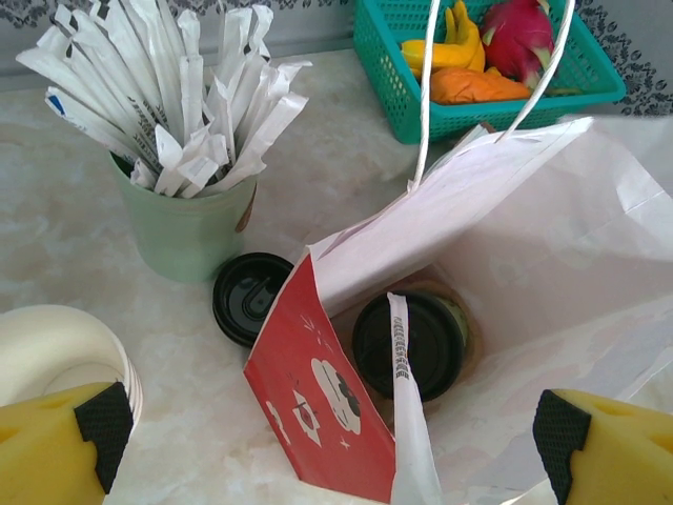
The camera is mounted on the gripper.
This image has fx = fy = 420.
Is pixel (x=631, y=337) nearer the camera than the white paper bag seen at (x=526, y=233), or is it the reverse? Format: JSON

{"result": "pixel (x=631, y=337)"}

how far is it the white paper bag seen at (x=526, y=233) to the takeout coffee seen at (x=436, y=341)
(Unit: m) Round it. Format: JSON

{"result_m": 0.11}

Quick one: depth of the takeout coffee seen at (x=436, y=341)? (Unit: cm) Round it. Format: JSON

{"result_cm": 31}

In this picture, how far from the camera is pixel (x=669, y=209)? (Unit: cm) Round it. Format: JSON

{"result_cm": 23}

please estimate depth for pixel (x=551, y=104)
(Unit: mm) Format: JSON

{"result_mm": 509}

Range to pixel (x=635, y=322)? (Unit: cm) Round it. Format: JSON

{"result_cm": 24}

